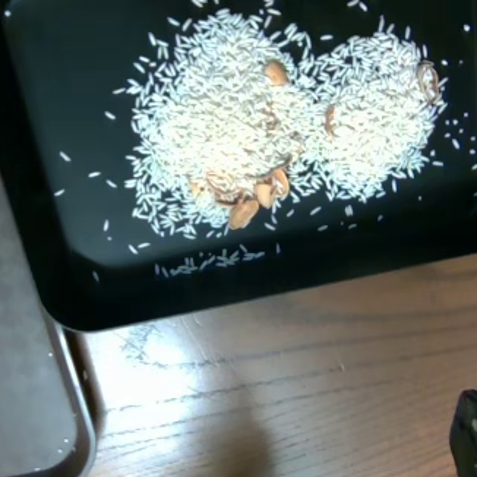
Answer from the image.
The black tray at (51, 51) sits 22.9 centimeters from the gripper's fingertips.
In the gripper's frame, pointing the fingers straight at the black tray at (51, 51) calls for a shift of 8.4 centimeters to the left and 6.8 centimeters up.
